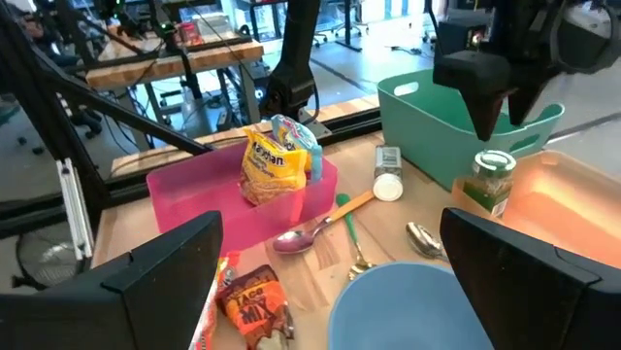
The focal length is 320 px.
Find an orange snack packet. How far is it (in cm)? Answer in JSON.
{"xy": [253, 299], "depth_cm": 35.2}
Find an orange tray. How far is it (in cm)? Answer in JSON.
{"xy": [564, 205], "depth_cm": 45.6}
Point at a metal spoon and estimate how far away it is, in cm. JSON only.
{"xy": [425, 243], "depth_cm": 39.7}
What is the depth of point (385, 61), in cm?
377.2
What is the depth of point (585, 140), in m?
2.136
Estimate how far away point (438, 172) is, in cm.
50.6
